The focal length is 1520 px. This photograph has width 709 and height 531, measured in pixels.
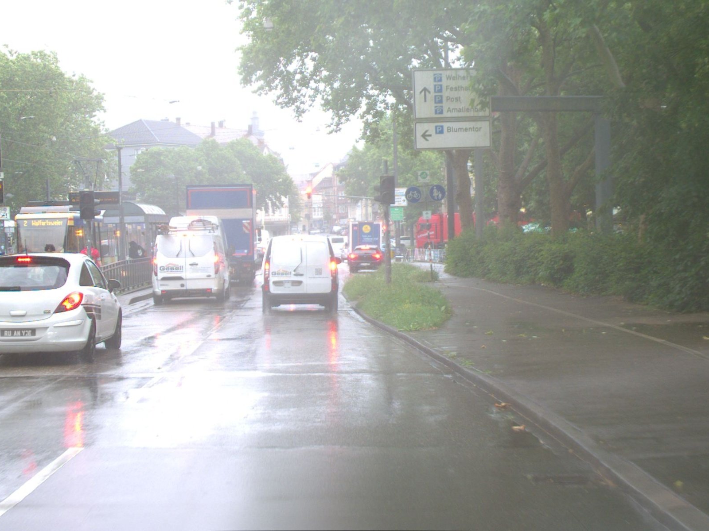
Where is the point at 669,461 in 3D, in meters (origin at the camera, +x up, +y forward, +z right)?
(-1.30, 10.14, 2.10)

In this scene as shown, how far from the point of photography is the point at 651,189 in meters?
28.8

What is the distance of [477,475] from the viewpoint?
36.1 m

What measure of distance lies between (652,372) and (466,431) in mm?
20349

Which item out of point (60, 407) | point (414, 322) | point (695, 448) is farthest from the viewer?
point (414, 322)

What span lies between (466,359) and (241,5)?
165 ft

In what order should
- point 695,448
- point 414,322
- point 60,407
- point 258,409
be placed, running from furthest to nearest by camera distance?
point 258,409 > point 414,322 > point 60,407 > point 695,448

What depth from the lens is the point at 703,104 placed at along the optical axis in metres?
28.1

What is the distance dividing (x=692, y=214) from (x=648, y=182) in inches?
97.8

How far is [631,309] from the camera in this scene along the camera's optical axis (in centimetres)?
2841

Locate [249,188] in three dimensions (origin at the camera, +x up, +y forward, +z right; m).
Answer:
(2.90, 57.51, -3.97)

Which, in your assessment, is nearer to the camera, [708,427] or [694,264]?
[708,427]

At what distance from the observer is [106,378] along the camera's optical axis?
1859 cm

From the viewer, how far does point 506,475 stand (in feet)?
118

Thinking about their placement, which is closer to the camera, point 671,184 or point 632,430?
point 632,430

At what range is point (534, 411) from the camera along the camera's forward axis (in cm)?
1357

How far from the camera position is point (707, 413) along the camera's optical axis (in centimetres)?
1271

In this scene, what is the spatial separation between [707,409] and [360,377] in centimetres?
2336

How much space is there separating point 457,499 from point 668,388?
863 inches

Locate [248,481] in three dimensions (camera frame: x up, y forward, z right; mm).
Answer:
(-1402, 9916, -692)

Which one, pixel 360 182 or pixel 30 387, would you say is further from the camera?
pixel 360 182

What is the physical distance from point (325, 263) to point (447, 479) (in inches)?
242

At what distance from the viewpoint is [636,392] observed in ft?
47.1
